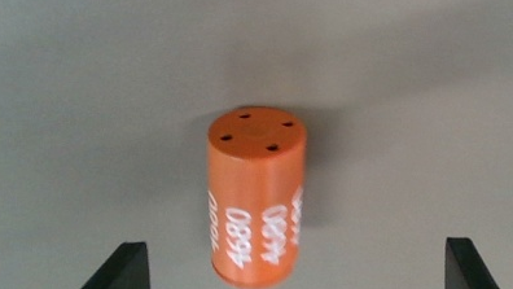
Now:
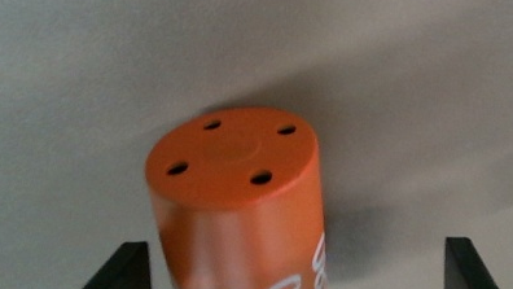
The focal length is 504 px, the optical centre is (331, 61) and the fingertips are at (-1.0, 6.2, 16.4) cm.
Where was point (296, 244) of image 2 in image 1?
[286, 188]
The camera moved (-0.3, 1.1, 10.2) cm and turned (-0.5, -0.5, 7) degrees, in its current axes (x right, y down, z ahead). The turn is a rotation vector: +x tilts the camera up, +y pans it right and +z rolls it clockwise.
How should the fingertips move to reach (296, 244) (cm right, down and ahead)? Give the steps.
Same point in image 1: (286, 188)
Lens distortion: small
With the camera's turn undone = (286, 188) rotated by (0.5, 0.5, -7) degrees = (306, 188)
Shift in y = 188 - 244 = -56 px
Pixels from centre = 188 - 61 = 127 px
Depth = (focal length * move down - pixels from centre * move ahead) / shift = (504 * 1.1 - 127 * 10.2) / (-56) = (554.4 - 1295.4) / (-56) = -741 / (-56) = 13.2 cm
Right of the camera = (x - centre x) * depth / focal length = (296 - 331) * 13.2 / 504 = -0.9 cm
Down from the camera = (y - centre y) * depth / focal length = (244 - 61) * 13.2 / 504 = 4.8 cm
Offset = (right, down, depth) - fingertips = (-0.9, 4.8, 13.2) - (-1.0, 6.2, 16.4) = (0.1, -1.4, -3.2) cm
Would closing now pinch that exact spot? maybe
